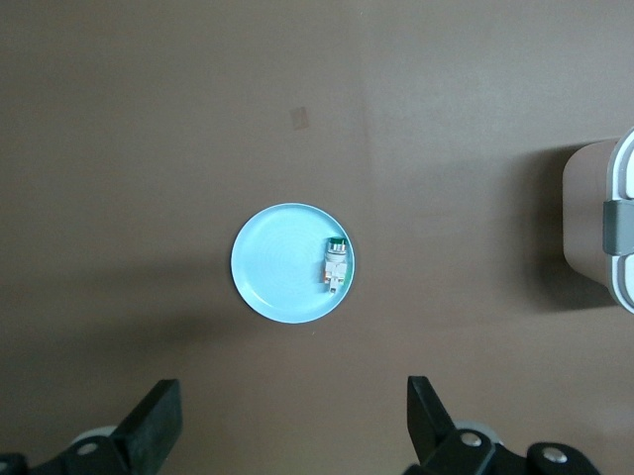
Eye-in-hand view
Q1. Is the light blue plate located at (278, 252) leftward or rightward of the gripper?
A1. The lateral correction needed for the light blue plate located at (278, 252) is to the left.

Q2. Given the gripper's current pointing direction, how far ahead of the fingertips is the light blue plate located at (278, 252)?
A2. The fingertips would come level with the light blue plate located at (278, 252) after a forward move of 43 centimetres.

